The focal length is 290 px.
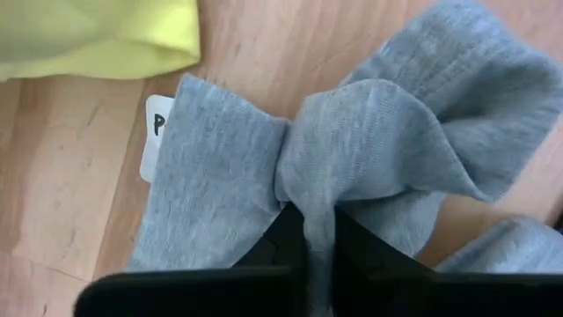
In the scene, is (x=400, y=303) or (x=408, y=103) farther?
(x=408, y=103)

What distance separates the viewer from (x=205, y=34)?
0.098 m

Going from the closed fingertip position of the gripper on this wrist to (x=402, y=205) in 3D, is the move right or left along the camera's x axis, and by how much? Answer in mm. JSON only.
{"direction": "right", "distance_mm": 28}

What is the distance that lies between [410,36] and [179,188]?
0.085m

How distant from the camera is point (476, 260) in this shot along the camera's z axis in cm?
9.6

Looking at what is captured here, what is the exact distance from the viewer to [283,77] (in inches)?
3.87

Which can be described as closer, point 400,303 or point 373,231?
point 400,303

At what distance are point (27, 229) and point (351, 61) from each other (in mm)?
150

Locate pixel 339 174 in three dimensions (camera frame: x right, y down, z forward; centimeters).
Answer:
(1.5, 0.4, 7.8)

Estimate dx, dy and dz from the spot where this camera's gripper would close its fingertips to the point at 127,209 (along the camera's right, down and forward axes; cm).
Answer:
(-7.3, 0.0, 0.5)

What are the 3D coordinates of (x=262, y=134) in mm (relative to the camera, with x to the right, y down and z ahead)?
(-7, -9, 92)

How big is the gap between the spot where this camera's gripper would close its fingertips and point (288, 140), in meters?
0.033

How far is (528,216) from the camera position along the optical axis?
0.321 feet

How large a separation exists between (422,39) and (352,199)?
0.048m

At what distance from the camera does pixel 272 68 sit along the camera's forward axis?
0.098m

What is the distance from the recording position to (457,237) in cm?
10.2

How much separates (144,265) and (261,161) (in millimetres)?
59

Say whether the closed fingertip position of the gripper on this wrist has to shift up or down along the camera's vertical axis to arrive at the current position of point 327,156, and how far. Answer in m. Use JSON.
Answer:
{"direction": "up", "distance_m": 0.021}

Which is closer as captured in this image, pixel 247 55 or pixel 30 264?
pixel 247 55

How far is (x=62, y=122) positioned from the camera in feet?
0.363

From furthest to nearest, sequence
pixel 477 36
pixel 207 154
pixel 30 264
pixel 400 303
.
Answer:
1. pixel 30 264
2. pixel 207 154
3. pixel 477 36
4. pixel 400 303

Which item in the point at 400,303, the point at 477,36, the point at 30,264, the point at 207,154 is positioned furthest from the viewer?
the point at 30,264

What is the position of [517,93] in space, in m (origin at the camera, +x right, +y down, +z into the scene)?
(0.064, -0.018, 0.077)

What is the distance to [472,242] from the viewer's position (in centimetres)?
9.9

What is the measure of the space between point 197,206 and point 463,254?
9.5 cm

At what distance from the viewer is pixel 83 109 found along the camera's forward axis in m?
0.109
